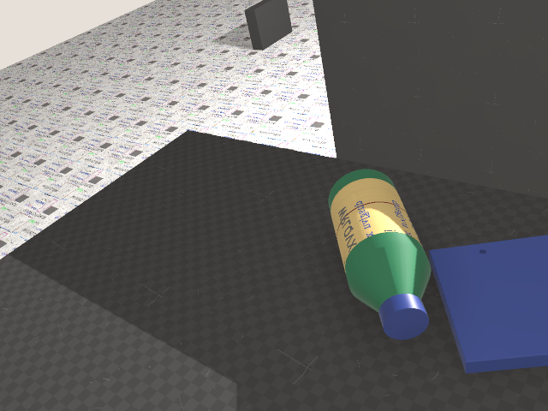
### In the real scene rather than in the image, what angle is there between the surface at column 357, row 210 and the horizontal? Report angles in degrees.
22

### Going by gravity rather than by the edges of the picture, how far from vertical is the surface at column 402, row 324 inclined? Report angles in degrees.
0

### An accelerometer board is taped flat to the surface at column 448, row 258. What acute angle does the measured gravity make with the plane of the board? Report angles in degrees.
90

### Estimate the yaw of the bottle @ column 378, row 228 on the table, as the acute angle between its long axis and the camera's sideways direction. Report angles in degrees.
87

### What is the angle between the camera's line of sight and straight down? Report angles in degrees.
56

